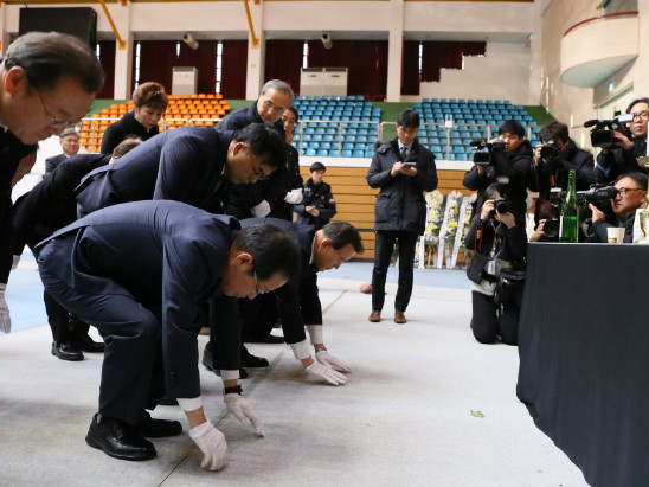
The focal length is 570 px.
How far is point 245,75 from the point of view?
16.1 metres

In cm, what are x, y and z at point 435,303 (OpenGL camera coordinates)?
(96, -53, -492)

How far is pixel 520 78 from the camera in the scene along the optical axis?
14.5 metres

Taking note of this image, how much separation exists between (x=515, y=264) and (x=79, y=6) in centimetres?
1530

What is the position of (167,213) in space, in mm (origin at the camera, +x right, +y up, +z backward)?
(-413, 78, -1493)

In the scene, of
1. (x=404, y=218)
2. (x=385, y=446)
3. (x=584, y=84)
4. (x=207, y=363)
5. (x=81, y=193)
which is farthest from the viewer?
(x=584, y=84)

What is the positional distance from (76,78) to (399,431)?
1355mm

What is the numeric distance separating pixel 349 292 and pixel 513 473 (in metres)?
4.04

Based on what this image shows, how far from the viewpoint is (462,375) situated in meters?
2.52

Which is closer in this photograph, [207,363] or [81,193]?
[81,193]

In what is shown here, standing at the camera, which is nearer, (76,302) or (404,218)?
(76,302)

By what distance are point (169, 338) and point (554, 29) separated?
13.3m

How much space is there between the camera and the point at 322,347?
2471 mm

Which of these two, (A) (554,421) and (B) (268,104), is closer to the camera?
(A) (554,421)

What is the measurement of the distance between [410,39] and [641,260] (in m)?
15.1

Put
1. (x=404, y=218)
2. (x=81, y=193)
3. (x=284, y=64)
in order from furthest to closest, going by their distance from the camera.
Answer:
1. (x=284, y=64)
2. (x=404, y=218)
3. (x=81, y=193)

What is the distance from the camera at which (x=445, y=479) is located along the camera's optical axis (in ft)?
4.64

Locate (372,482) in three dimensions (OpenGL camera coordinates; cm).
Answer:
(12, -59, -139)

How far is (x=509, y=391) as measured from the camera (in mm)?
2282

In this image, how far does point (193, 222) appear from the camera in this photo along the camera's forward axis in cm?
142

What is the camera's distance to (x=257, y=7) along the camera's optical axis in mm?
14491

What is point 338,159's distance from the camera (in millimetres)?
10897

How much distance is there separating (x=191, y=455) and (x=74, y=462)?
0.94ft
